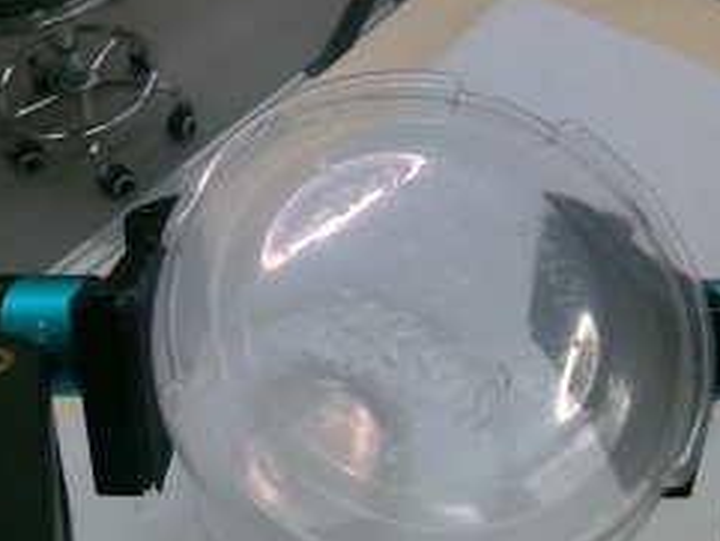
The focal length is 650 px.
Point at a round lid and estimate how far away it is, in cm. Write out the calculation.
Location: (434, 372)
Edges: (153, 333), (706, 333)
Apparent size = 706 - 153 = 553 px
Actual size ≈ 7.1 cm
Depth = focal length * actual size / apparent size = 650 * 7.1 / 553 = 8.3 cm
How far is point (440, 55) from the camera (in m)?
0.540
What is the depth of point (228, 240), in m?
0.092
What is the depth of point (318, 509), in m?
0.077
